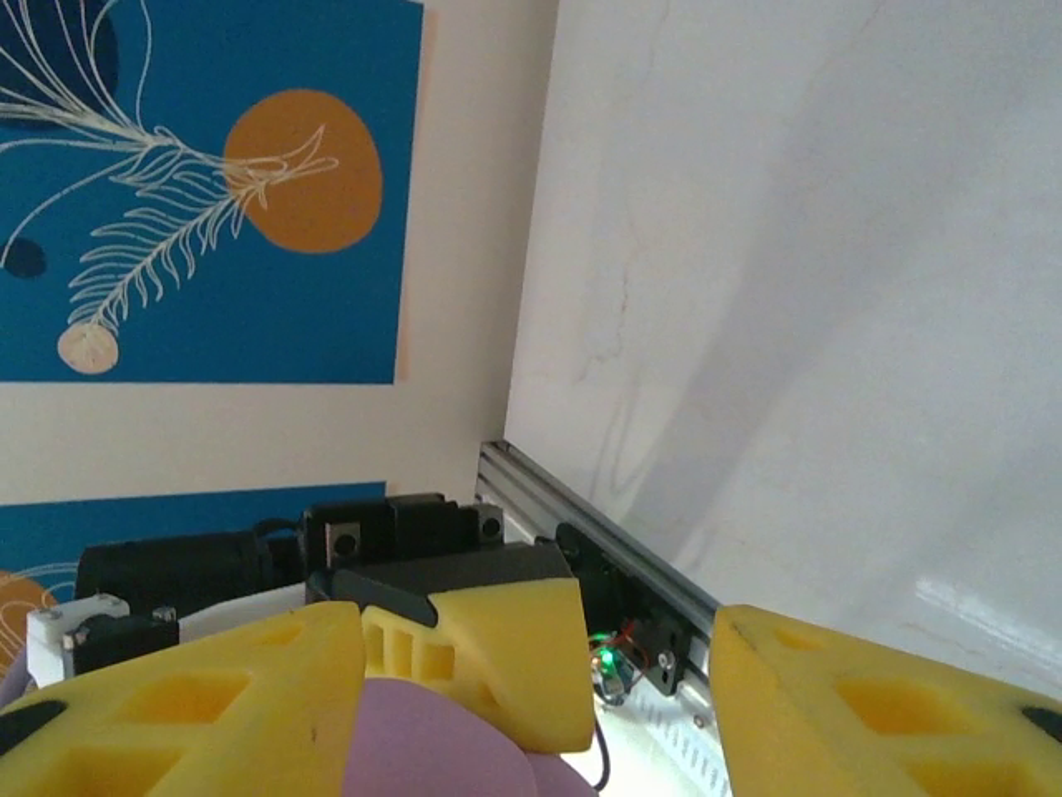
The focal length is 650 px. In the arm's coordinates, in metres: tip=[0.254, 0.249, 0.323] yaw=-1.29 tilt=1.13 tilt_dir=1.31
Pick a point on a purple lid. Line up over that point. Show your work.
Purple lid: pixel (440, 748)
Spot straight below the gripper: right of the image
Error right in the image: about -0.018 m
Error up in the image: about -0.024 m
Image right, in the arm's axes = (cos(yaw), sin(yaw)) = (cos(-1.29), sin(-1.29)) = (0.277, -0.961)
Image up, in the arm's axes = (-sin(yaw), cos(yaw)) = (0.961, 0.277)
Move = error right * image right + error up * image up = -0.018 * (0.277, -0.961) + (-0.024) * (0.961, 0.277) = (-0.028, 0.011) m
Target = tip + move = (0.254, 0.249) + (-0.028, 0.011) = (0.226, 0.260) m
Length of the move = sqrt((-0.028)^2 + 0.011^2) = 0.030 m
Already lined up (within 0.02 m)? 0.030 >= 0.02, so no
